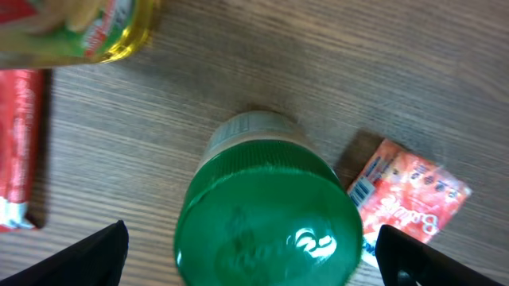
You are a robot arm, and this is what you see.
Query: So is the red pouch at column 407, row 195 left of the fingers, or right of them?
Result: Relative to the end effector, the red pouch at column 407, row 195 falls on the right.
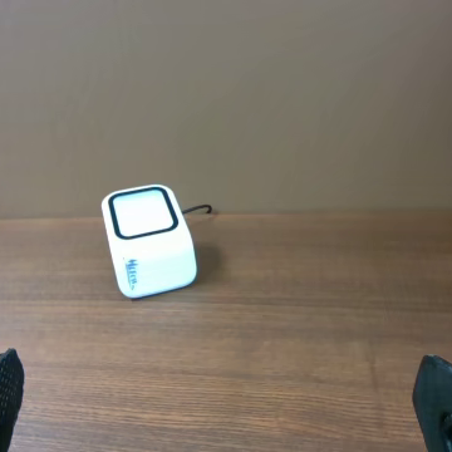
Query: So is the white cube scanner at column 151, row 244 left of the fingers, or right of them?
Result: Relative to the end effector, the white cube scanner at column 151, row 244 falls on the left.
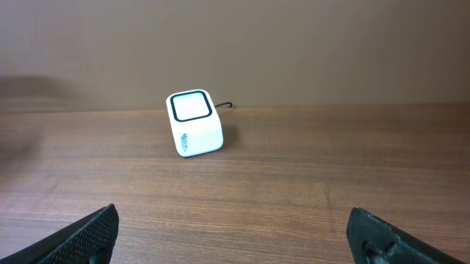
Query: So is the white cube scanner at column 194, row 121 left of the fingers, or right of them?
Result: Relative to the end effector, the white cube scanner at column 194, row 121 falls on the left.
